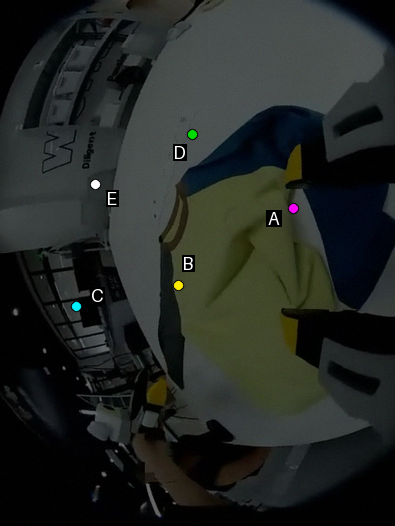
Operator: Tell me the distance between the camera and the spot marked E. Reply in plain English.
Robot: Maybe 1535 millimeters.
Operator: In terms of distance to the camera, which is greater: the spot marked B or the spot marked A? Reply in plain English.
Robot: That's the spot marked B.
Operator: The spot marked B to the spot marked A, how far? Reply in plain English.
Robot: ~252 millimeters
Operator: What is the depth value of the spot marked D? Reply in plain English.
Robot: Somewhere near 262 millimeters.
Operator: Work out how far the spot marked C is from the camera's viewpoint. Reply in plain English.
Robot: That's 3269 millimeters.
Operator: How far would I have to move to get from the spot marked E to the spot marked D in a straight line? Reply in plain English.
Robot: I get 1833 millimeters.
